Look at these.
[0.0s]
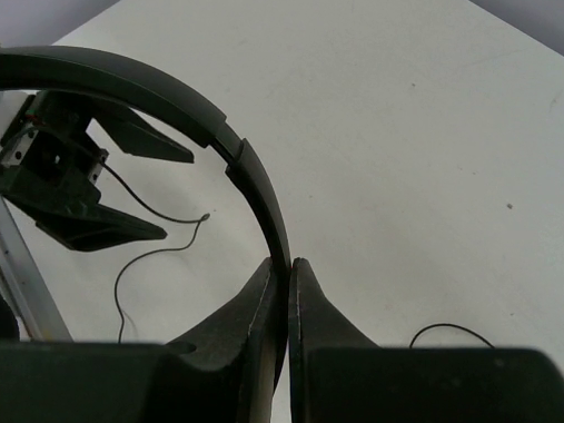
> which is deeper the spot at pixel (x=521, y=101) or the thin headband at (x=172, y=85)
the spot at pixel (x=521, y=101)
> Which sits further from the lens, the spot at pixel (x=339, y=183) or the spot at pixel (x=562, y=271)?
the spot at pixel (x=339, y=183)
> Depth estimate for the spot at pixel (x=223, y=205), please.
55.6 centimeters
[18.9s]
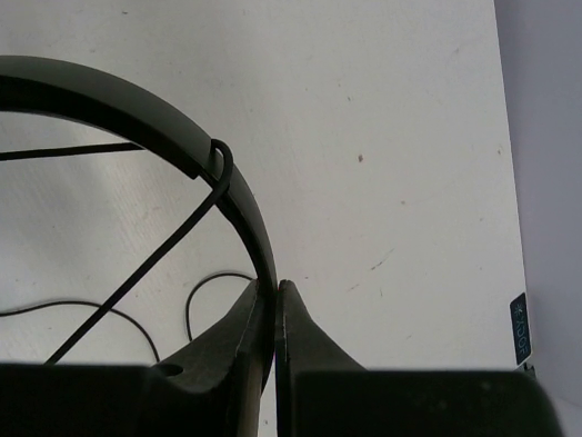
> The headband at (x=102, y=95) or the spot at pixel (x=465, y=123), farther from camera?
the spot at pixel (x=465, y=123)
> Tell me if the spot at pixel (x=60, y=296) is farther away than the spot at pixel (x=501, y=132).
no
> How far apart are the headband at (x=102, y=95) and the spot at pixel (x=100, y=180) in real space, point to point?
22.6 centimeters
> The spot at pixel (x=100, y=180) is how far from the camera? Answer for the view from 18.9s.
30.8 centimeters
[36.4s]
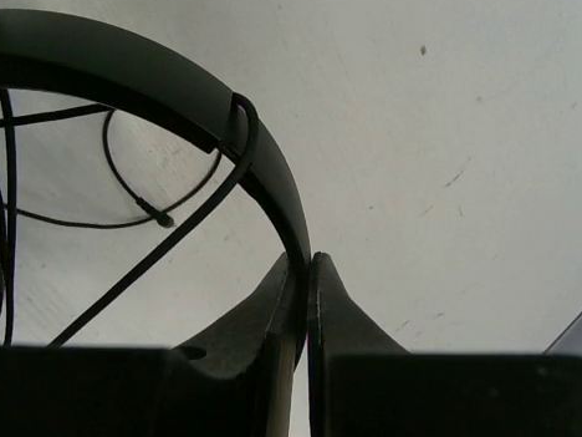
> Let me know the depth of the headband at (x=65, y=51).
9.3 centimeters
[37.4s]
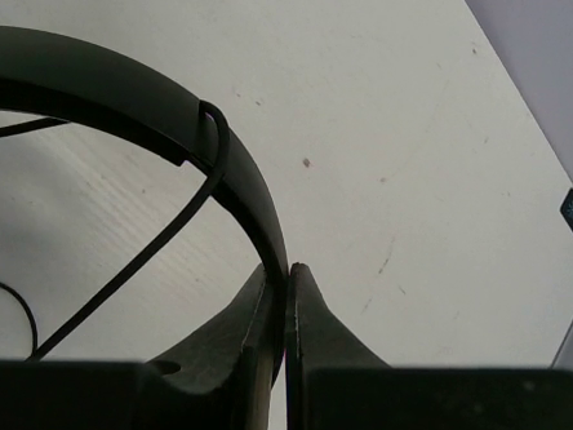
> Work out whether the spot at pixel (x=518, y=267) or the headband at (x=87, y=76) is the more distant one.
the spot at pixel (x=518, y=267)
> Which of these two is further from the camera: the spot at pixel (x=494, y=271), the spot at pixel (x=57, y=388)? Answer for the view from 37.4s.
the spot at pixel (x=494, y=271)
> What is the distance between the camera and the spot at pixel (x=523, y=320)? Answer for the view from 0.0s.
42.3 centimeters
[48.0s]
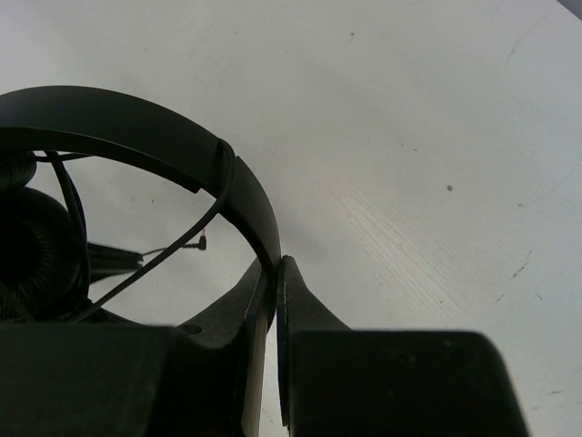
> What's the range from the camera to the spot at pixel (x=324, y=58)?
41.3 centimeters
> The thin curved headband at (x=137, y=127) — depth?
9.1 centimeters
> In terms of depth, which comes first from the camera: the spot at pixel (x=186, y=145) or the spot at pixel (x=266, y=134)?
the spot at pixel (x=186, y=145)
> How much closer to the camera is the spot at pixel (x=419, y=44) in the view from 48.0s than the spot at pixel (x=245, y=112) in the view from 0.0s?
22.0 centimeters
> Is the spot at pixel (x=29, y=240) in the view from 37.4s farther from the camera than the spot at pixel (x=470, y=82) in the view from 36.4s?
no
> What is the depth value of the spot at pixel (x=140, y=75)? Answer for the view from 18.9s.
31.1 centimeters
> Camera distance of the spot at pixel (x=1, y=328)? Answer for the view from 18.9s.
29.0 centimeters
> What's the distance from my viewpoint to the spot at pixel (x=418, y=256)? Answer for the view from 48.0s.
38.9 centimeters
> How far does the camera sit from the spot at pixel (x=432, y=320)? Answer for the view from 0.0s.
44.2 centimeters
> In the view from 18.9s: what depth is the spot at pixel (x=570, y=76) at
44.6 centimeters
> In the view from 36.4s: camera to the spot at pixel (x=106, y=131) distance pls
27.4 centimeters
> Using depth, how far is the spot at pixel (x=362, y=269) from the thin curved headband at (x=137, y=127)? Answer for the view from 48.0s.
33.8 centimeters
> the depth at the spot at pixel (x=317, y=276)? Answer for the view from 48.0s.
40.6 centimeters
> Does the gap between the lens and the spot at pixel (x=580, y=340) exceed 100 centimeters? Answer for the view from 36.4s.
no
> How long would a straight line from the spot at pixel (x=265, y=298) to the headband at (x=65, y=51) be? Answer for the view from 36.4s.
6.1 centimeters
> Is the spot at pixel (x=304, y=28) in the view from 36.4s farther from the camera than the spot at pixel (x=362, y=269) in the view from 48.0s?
no
